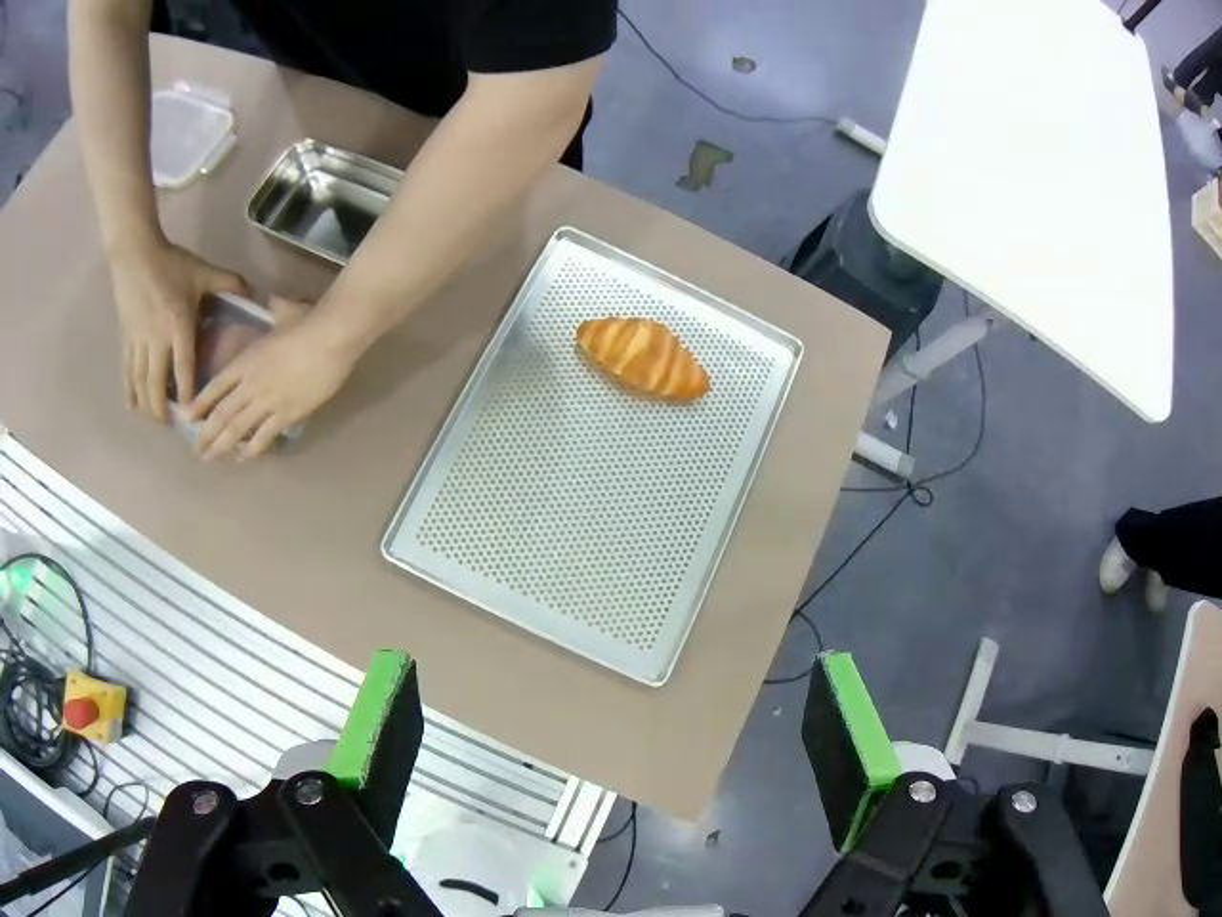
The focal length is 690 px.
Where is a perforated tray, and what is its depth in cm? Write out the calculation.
Position in the image: (573, 535)
Edges: (518, 625), (685, 283)
Size in pixels = √((685 - 518)² + (625 - 283)²) = 381 px
Actual size ≈ 40.6 cm
Distance from the camera = focal length · actual size / size in pixels = 690 · 40.6 / 381 = 73.5 cm
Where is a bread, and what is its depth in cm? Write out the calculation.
Position in the image: (642, 358)
Edges: (578, 347), (702, 368)
Size in pixels = √((702 - 578)² + (368 - 347)²) = 126 px
Actual size ≈ 12.8 cm
Distance from the camera = focal length · actual size / size in pixels = 690 · 12.8 / 126 = 70.1 cm
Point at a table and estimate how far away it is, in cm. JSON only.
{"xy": [247, 535], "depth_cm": 63.6}
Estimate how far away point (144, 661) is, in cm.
71.3
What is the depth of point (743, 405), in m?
0.729
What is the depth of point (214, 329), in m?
0.642
